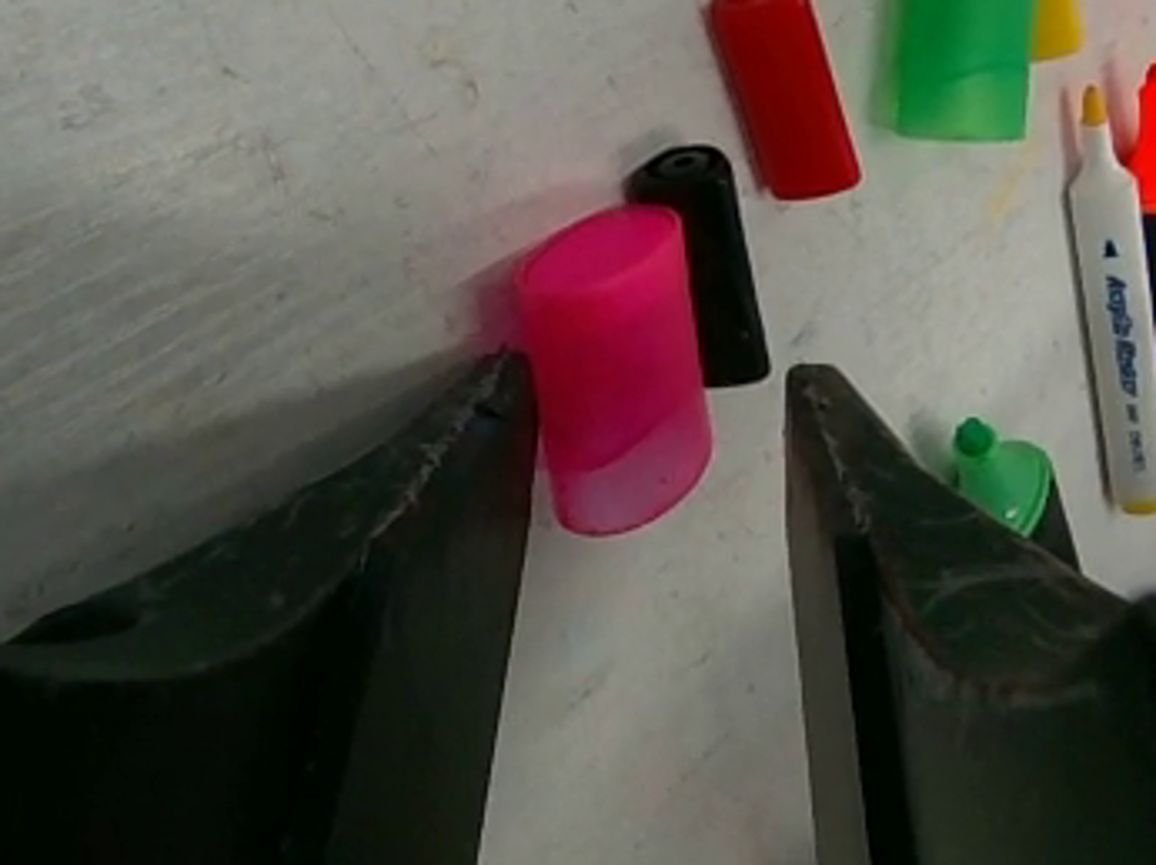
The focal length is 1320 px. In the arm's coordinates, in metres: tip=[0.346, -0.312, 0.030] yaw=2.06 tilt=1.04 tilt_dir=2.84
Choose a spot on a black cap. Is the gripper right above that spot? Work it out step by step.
Black cap: at (709, 258)
Going straight down, the gripper lands at: (653, 390)
Error right in the image ~ 0.017 m
Error up in the image ~ 0.011 m
Image right, in the arm's axes = (cos(yaw), sin(yaw)) = (cos(2.06), sin(2.06)) = (-0.470, 0.883)
Image up, in the arm's axes = (-sin(yaw), cos(yaw)) = (-0.883, -0.470)
Move = error right * image right + error up * image up = 0.017 * (-0.470, 0.883) + 0.011 * (-0.883, -0.470) = (-0.018, 0.010) m
Goal = tip + move = (0.346, -0.312) + (-0.018, 0.010) = (0.328, -0.302) m
Distance to move = sqrt((-0.018)**2 + 0.010**2) = 0.021 m
Lined up (within 0.02 m)? 0.021 >= 0.02, so no
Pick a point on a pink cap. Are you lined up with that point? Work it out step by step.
Pink cap: at (613, 365)
Going straight down, the gripper lands at: (653, 390)
Error right in the image ~ -0.006 m
Error up in the image ~ 0.004 m
Image right, in the arm's axes = (cos(yaw), sin(yaw)) = (cos(2.06), sin(2.06)) = (-0.470, 0.883)
Image up, in the arm's axes = (-sin(yaw), cos(yaw)) = (-0.883, -0.470)
Move = error right * image right + error up * image up = -0.006 * (-0.470, 0.883) + 0.004 * (-0.883, -0.470) = (-0.001, -0.007) m
Goal = tip + move = (0.346, -0.312) + (-0.001, -0.007) = (0.345, -0.319) m
Distance to move = sqrt((-0.001)**2 + (-0.007)**2) = 0.007 m
Lined up (within 0.02 m)? 0.007 < 0.02, so yes
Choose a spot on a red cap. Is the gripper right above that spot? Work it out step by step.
Red cap: at (783, 81)
Going straight down, the gripper lands at: (653, 390)
Error right in the image ~ 0.032 m
Error up in the image ~ 0.032 m
Image right, in the arm's axes = (cos(yaw), sin(yaw)) = (cos(2.06), sin(2.06)) = (-0.470, 0.883)
Image up, in the arm's axes = (-sin(yaw), cos(yaw)) = (-0.883, -0.470)
Move = error right * image right + error up * image up = 0.032 * (-0.470, 0.883) + 0.032 * (-0.883, -0.470) = (-0.043, 0.013) m
Goal = tip + move = (0.346, -0.312) + (-0.043, 0.013) = (0.303, -0.299) m
Distance to move = sqrt((-0.043)**2 + 0.013**2) = 0.045 m
Lined up (within 0.02 m)? 0.045 >= 0.02, so no
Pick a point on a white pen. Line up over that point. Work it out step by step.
White pen: at (1110, 305)
Going straight down, the gripper lands at: (653, 390)
Error right in the image ~ 0.145 m
Error up in the image ~ -0.024 m, ignoring height (the point only appears above the landing spot because of the viewpoint)
Image right, in the arm's axes = (cos(yaw), sin(yaw)) = (cos(2.06), sin(2.06)) = (-0.470, 0.883)
Image up, in the arm's axes = (-sin(yaw), cos(yaw)) = (-0.883, -0.470)
Move = error right * image right + error up * image up = 0.145 * (-0.470, 0.883) + (-0.024) * (-0.883, -0.470) = (-0.047, 0.139) m
Goal = tip + move = (0.346, -0.312) + (-0.047, 0.139) = (0.299, -0.173) m
Distance to move = sqrt((-0.047)**2 + 0.139**2) = 0.147 m
Already lined up (within 0.02 m)? 0.147 >= 0.02, so no
